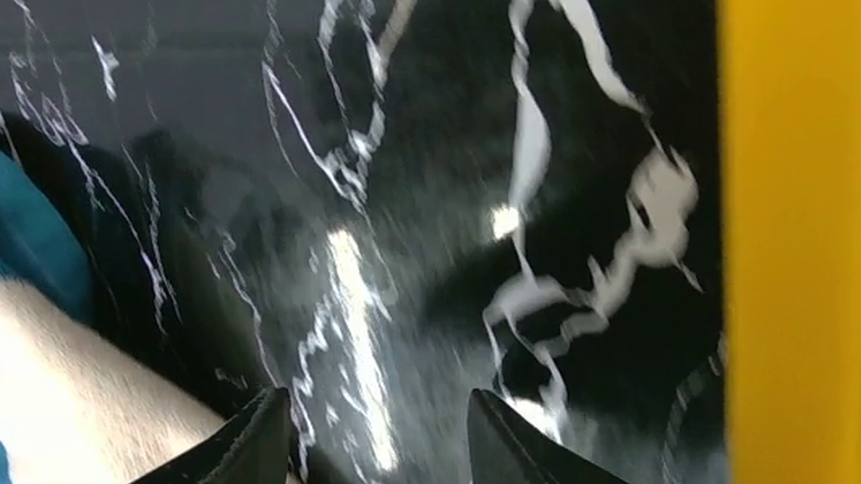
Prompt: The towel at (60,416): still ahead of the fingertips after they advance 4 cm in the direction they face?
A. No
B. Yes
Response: A. No

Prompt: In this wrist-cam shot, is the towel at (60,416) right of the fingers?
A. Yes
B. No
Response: B. No

